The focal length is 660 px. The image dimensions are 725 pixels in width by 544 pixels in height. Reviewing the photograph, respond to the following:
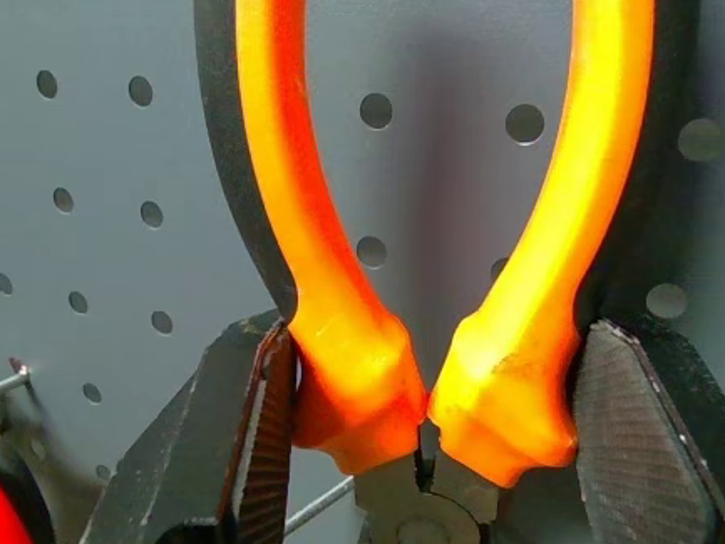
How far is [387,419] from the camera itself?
90 millimetres

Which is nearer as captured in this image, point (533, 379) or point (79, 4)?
point (533, 379)

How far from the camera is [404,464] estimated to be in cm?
9.8

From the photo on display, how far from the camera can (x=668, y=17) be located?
0.233 feet

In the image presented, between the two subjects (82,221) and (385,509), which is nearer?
(385,509)

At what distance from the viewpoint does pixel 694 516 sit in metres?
0.061

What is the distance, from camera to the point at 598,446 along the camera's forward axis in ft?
0.272

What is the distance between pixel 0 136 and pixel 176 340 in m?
0.059

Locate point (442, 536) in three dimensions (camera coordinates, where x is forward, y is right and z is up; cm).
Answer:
(10.4, 1.3, -4.2)

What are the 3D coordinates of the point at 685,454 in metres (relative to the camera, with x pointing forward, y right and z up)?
(0.064, 0.032, -0.018)

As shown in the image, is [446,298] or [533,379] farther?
[446,298]

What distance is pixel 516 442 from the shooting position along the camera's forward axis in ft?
0.285

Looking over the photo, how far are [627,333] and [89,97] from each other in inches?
4.29

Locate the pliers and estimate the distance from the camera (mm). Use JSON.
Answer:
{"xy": [352, 338], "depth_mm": 85}

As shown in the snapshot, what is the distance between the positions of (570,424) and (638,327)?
0.017 m

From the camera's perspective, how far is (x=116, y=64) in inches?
4.99

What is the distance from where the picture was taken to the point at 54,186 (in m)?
0.143

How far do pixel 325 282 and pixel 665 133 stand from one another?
0.142 ft
